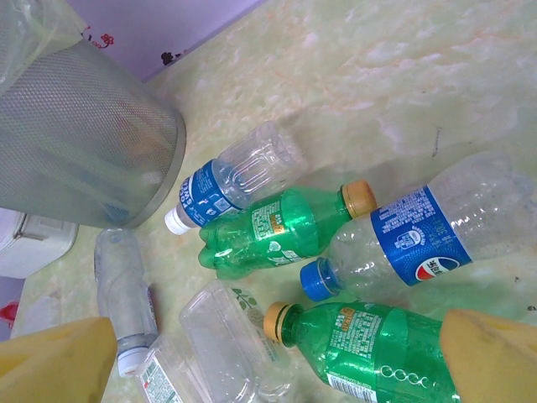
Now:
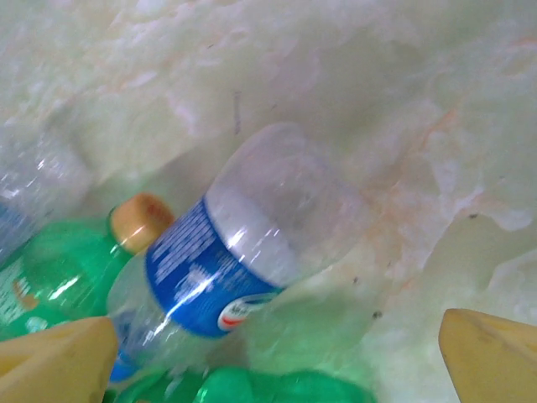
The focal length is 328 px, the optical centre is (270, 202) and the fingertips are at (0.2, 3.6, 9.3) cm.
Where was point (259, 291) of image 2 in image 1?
[455, 255]
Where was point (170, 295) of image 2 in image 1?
[392, 241]
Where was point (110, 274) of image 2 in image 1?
[334, 224]
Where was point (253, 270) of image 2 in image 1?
[458, 238]
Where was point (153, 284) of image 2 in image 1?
[379, 232]
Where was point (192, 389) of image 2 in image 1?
[384, 311]
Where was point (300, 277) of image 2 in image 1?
[487, 253]
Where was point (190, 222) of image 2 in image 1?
[414, 200]
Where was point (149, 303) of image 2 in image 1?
[372, 244]
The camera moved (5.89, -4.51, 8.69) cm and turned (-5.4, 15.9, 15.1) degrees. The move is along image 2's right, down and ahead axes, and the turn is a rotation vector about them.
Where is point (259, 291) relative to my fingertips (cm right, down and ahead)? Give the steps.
In image 1: (455, 255)
Lens distortion: small
With the camera's turn undone = (455, 255) rotated by (5.4, -15.9, -15.1) degrees = (352, 187)
Shift in y = 187 - 291 = -104 px
Pixels from centre = 187 - 202 = -15 px
Depth = (focal length * move down - pixels from centre * move ahead) / shift = (328 * (-4.51) - (-15) * 8.69) / (-104) = (-1479.28 - (-130.35)) / (-104) = -1348.93 / (-104) = 13.0 cm
Right of the camera = (x - centre x) * depth / focal length = (259 - 270) * 13.0 / 328 = -0.4 cm
Down from the camera = (y - centre y) * depth / focal length = (291 - 202) * 13.0 / 328 = 3.5 cm
Offset = (right, down, depth) - fingertips = (-0.4, 3.5, 13.0) - (0.2, 3.6, 9.3) = (-0.6, -0.1, 3.7) cm
Between the fingers? no
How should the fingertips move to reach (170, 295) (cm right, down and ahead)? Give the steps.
In image 1: (392, 241)
Lens distortion: small
With the camera's turn undone = (392, 241) rotated by (5.4, -15.9, -15.1) degrees = (298, 189)
Shift in x = 298 - 170 = 128 px
Pixels from centre = 298 - 270 = 28 px
Depth = (focal length * move right - pixels from centre * move ahead) / shift = (328 * 5.89 - 28 * 8.69) / 128 = (1931.92 - 243.32) / 128 = 1688.6 / 128 = 13.2 cm
Right of the camera = (x - centre x) * depth / focal length = (170 - 270) * 13.2 / 328 = -4.0 cm
Down from the camera = (y - centre y) * depth / focal length = (295 - 202) * 13.2 / 328 = 3.7 cm
Offset = (right, down, depth) - fingertips = (-4.0, 3.7, 13.2) - (0.2, 3.6, 9.3) = (-4.2, 0.1, 3.9) cm
Between the fingers? no
